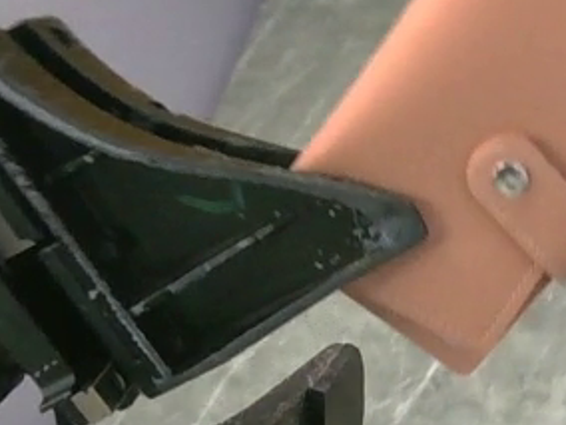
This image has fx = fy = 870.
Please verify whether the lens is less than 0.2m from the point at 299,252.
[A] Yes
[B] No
[B] No
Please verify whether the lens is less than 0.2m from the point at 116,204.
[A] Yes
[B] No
[B] No
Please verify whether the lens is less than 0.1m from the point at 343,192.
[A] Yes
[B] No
[B] No
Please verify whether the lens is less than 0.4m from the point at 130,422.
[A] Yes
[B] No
[B] No
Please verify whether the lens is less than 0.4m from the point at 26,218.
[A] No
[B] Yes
[B] Yes
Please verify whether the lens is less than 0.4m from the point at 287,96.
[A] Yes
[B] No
[B] No
